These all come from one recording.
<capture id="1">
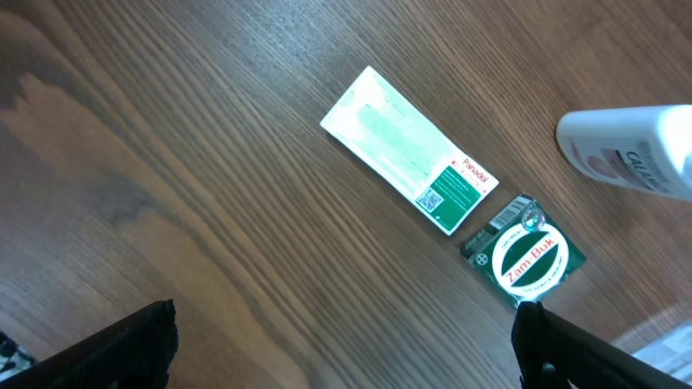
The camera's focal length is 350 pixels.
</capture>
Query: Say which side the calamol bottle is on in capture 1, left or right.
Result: Right
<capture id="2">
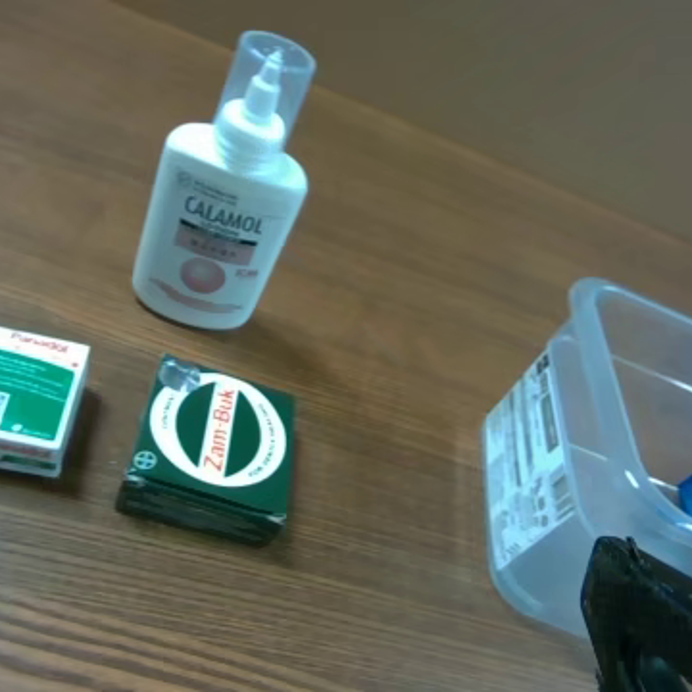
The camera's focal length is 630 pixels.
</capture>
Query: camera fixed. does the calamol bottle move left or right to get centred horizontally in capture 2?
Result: Right
